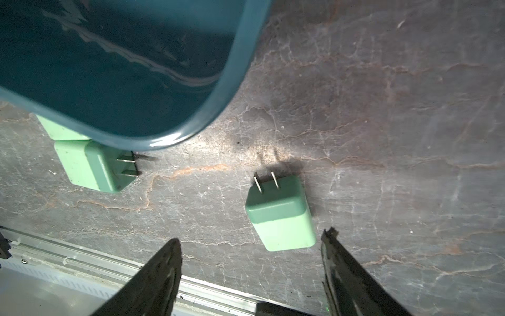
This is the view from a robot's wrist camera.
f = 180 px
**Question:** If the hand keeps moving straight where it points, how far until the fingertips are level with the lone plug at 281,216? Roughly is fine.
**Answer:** Approximately 3 centimetres

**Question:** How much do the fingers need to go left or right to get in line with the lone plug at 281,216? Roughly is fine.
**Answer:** Right by 2 centimetres

